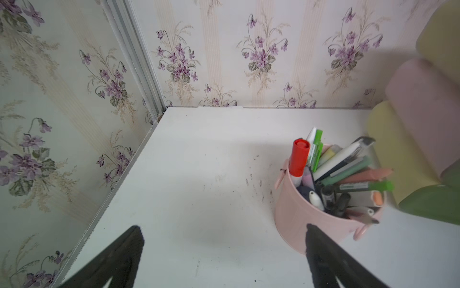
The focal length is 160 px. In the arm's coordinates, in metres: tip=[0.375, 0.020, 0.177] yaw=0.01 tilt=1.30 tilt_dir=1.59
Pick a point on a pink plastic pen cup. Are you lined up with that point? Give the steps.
Pink plastic pen cup: at (298, 219)
Where the gripper would land, going straight down: (233, 285)
Offset right in the image ≈ 0.077 m
Offset up in the image ≈ 0.043 m
Image right, in the arm's axes = (cos(yaw), sin(yaw)) = (cos(0.01), sin(0.01)) = (1.000, 0.010)
Image up, in the arm's axes = (-sin(yaw), cos(yaw)) = (-0.010, 1.000)
Move = offset right × image right + offset up × image up = 0.077 × (1.000, 0.010) + 0.043 × (-0.010, 1.000) = (0.077, 0.044) m
Target = tip + move = (0.375, 0.020) + (0.077, 0.044) = (0.452, 0.064) m
Length of the move = √(0.077² + 0.044²) = 0.089 m
Lined up (within 0.02 m)? 0.089 ≥ 0.02, so no
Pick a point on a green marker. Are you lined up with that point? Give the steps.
Green marker: at (361, 186)
Where the gripper would land, going straight down: (233, 285)
Offset right in the image ≈ 0.136 m
Offset up in the image ≈ 0.056 m
Image right, in the arm's axes = (cos(yaw), sin(yaw)) = (cos(0.01), sin(0.01)) = (1.000, 0.010)
Image up, in the arm's axes = (-sin(yaw), cos(yaw)) = (-0.010, 1.000)
Move = offset right × image right + offset up × image up = 0.136 × (1.000, 0.010) + 0.056 × (-0.010, 1.000) = (0.135, 0.057) m
Target = tip + move = (0.375, 0.020) + (0.135, 0.057) = (0.510, 0.077) m
Length of the move = √(0.135² + 0.057²) = 0.147 m
Lined up (within 0.02 m)? 0.147 ≥ 0.02, so no
